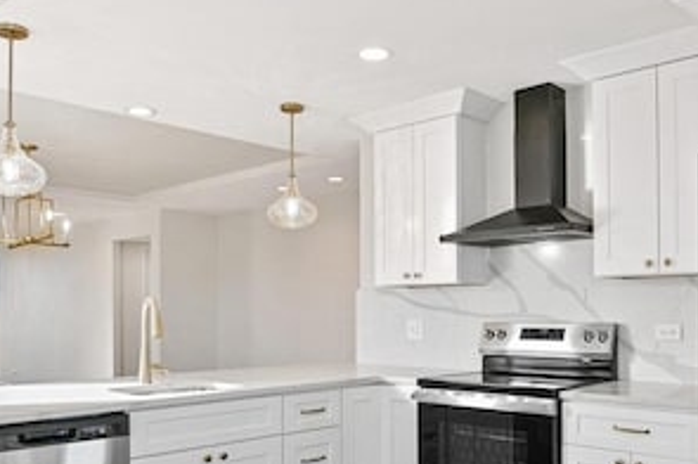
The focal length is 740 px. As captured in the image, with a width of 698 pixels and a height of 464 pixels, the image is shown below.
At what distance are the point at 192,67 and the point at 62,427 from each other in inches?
68.4

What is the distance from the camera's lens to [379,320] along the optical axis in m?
4.58

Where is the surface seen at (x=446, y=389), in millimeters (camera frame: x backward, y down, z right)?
(-3450, 752, 463)

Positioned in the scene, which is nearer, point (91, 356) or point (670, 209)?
point (670, 209)

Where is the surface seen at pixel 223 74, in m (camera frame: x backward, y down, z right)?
(-3.66, -0.73, -0.59)

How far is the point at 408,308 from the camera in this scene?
4.44 metres

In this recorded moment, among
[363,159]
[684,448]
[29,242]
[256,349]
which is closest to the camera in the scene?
[684,448]

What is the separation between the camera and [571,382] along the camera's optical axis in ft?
11.1

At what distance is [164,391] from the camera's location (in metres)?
3.11

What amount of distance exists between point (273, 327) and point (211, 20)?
17.7 feet

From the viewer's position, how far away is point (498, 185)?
410cm

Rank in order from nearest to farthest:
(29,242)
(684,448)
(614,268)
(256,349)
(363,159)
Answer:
(684,448) → (614,268) → (363,159) → (29,242) → (256,349)

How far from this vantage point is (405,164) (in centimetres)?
422

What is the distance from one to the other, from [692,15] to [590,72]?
650mm

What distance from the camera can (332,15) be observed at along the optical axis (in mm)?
2940

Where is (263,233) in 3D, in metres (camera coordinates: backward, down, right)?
(-8.32, 0.04, -0.93)

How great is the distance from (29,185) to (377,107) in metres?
1.95

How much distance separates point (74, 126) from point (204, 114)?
1154 millimetres

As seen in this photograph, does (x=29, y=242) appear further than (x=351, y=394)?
Yes

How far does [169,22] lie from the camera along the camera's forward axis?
303cm

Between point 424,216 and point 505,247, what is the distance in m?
0.47

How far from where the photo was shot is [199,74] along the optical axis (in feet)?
12.0

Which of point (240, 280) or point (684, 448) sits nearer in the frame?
point (684, 448)
